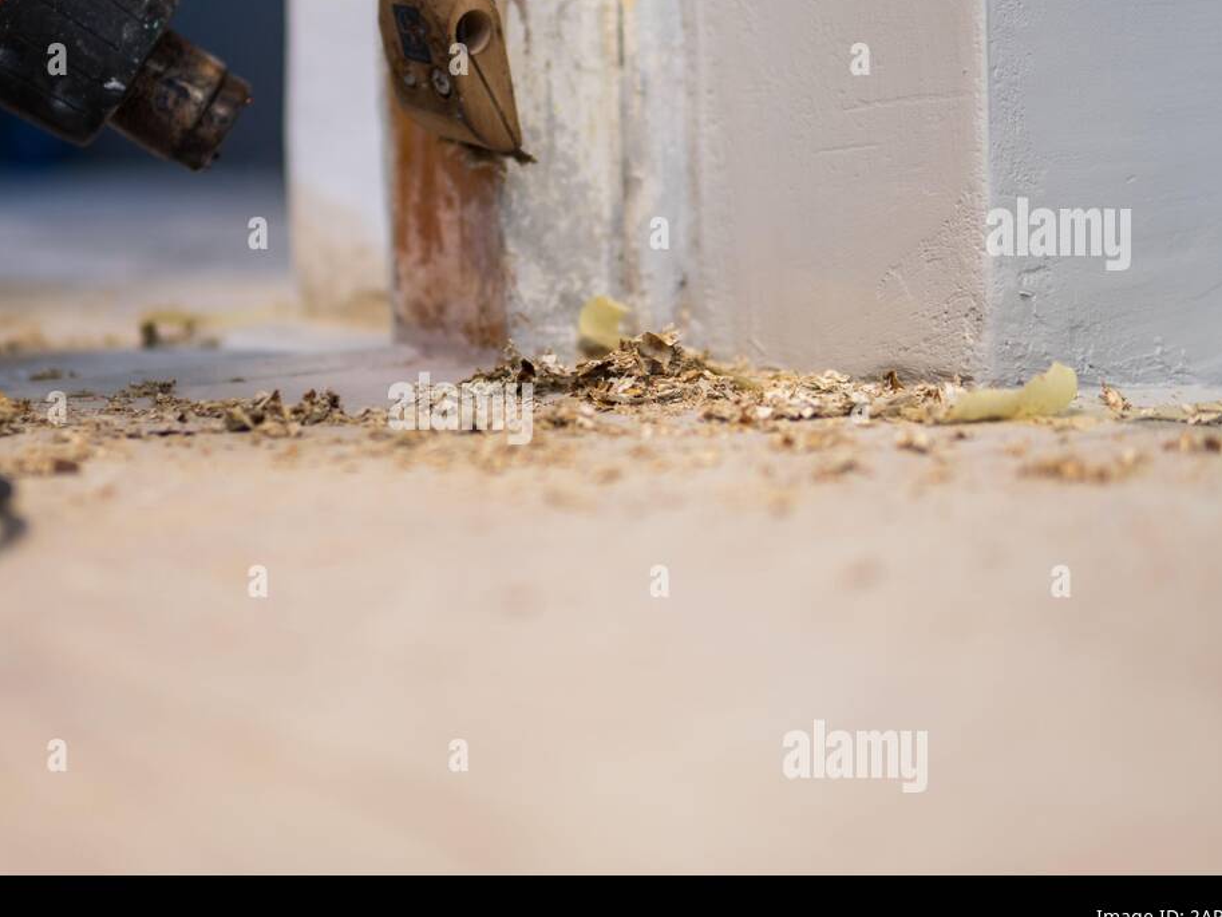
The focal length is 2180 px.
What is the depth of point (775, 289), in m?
0.77
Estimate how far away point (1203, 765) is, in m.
0.44
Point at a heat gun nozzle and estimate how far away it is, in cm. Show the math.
Position in the image: (182, 103)
Endpoints: (149, 150), (214, 56)
Size in the image = √((214 − 149)² + (150 − 56)²) = 114 px
Actual size ≈ 4.0 cm
Depth = focal length × actual size ÷ size in the image = 2180 × 4.0 ÷ 114 = 76.5 cm
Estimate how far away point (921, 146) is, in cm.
70.6
